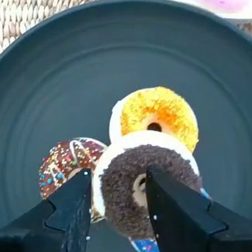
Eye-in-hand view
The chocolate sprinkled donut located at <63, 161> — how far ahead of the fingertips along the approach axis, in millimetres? 28 mm
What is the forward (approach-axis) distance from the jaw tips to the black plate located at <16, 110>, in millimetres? 54 mm
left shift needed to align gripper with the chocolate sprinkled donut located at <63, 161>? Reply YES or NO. YES
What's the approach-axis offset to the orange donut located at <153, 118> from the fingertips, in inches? 1.4 in
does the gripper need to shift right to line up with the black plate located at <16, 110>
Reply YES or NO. NO
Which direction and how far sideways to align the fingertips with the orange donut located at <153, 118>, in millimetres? 25 mm right
